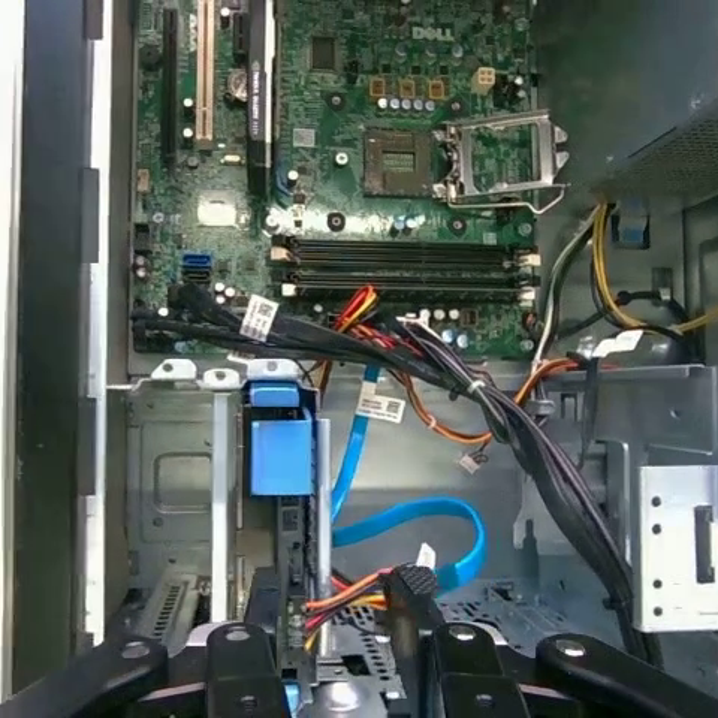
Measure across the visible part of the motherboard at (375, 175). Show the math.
Real span ≈ 24.1 cm
Edge pixels: (136, 169), (551, 180)
Span in the image = √((551 - 136)² + (180 - 169)²) = 415 px
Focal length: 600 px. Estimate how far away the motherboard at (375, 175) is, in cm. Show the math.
Distance = focal length × real span / span in the image = 600 × 24.1 / 415 = 34.8 cm
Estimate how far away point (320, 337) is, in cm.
28.0
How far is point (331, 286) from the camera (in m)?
0.339
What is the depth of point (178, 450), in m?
0.357
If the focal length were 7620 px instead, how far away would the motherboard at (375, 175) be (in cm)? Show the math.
Distance = focal length × real span / span in the image = 7620 × 24.1 / 415 = 442.5 cm
